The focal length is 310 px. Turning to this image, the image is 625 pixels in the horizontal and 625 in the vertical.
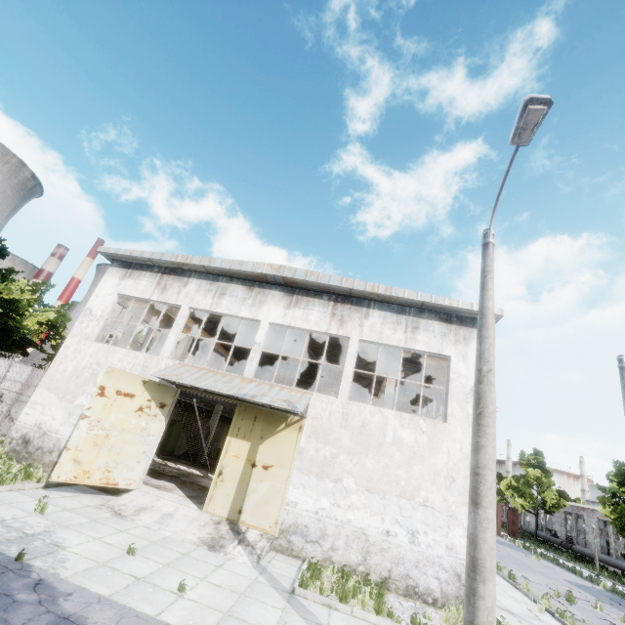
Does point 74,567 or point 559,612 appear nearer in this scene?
point 74,567

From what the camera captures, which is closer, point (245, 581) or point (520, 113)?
point (520, 113)

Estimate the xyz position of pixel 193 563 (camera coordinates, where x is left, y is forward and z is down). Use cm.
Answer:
(303, 799, 643)

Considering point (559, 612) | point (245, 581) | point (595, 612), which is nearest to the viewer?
point (245, 581)

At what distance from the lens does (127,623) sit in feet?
17.0

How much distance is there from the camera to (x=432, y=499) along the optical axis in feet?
34.7

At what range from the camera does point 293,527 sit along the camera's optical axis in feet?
35.0

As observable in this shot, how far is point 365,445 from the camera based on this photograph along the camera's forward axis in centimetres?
1152

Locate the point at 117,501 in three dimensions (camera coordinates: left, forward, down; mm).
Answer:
(6644, 10656, 6444)

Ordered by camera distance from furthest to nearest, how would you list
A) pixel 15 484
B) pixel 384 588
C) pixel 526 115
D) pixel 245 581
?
pixel 15 484, pixel 384 588, pixel 245 581, pixel 526 115

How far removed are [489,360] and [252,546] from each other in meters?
9.08

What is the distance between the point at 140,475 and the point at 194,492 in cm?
304

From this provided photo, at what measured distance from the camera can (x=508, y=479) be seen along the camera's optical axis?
41406 millimetres

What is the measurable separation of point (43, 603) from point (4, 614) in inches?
22.3

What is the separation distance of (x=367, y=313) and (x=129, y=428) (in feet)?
34.3

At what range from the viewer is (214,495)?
37.2 ft

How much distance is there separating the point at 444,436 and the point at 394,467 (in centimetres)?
218

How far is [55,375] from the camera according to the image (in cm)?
1420

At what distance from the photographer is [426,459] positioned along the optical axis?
1110 centimetres

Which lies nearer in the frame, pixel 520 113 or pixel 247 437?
pixel 520 113

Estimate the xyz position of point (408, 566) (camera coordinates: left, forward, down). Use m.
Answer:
(-3.04, 9.88, 8.04)

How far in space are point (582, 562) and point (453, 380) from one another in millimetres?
33343

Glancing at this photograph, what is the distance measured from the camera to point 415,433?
453 inches
